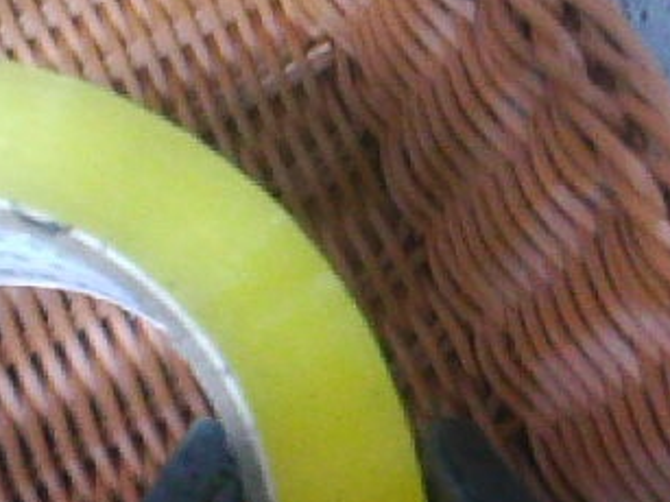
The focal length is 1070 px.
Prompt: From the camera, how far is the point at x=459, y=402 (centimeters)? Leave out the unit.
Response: 20.2

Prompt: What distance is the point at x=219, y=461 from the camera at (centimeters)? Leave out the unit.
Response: 10.0

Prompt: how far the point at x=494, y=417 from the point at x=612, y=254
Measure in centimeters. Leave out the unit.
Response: 4.9

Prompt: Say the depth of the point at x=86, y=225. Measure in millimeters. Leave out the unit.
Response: 109

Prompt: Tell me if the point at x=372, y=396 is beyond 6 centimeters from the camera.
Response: yes

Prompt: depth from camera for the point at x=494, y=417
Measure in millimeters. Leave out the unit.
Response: 199

